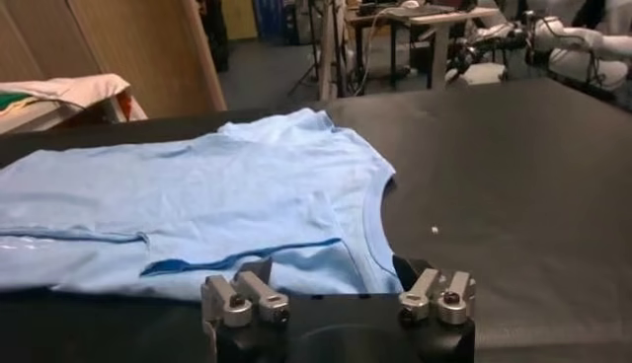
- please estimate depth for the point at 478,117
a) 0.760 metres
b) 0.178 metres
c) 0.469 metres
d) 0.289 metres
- c
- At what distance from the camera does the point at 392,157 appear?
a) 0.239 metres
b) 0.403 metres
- b
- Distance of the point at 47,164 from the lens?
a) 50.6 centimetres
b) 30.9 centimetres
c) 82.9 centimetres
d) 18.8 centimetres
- a
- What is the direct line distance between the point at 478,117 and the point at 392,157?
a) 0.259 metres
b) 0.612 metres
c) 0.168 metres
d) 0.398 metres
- c
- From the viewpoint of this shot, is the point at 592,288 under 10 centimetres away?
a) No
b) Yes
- a
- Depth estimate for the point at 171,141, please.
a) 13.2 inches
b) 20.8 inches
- b
